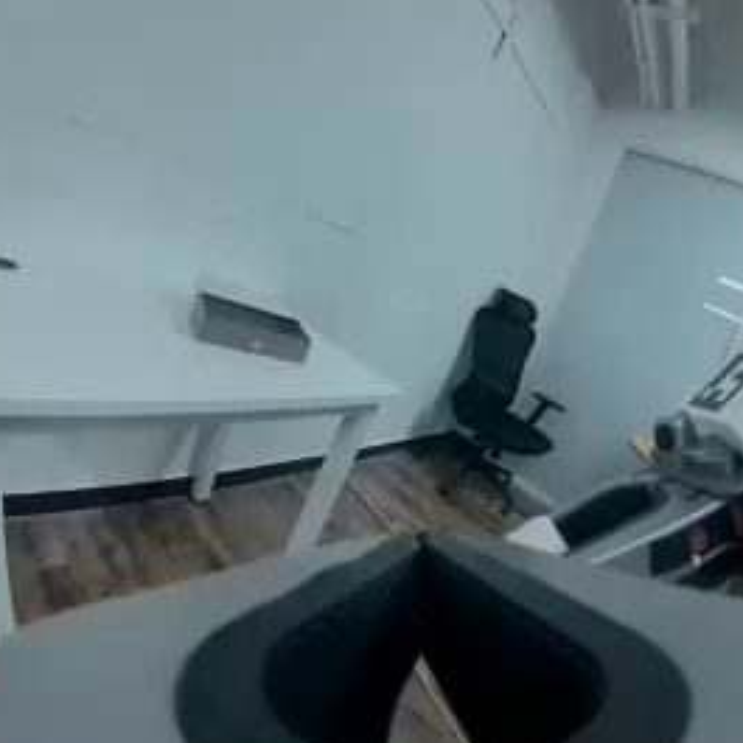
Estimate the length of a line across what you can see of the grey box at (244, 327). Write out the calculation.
Actual span ≈ 23.3 cm
Edge pixels: (191, 312), (309, 347)
Span in pixels = √((309 − 191)² + (347 − 312)²) = 123 px
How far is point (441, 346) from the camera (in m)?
2.296
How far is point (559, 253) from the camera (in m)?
2.796
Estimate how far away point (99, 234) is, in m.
0.774
